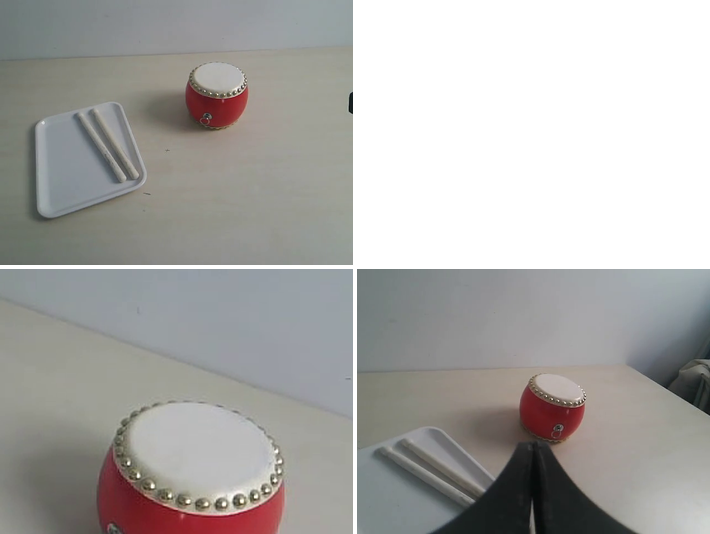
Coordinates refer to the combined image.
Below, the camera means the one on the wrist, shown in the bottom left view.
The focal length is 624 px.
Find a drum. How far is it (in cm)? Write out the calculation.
Location: (189, 521)
Opposite edges: (97, 498), (284, 498)
Size in pixels = 284 - 97 = 187 px
Actual size: about 13.1 cm
Depth = focal length * actual size / size in pixels = 624 * 13.1 / 187 = 43.7 cm
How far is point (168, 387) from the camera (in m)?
0.676
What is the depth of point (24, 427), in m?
0.605
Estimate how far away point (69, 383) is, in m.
0.667
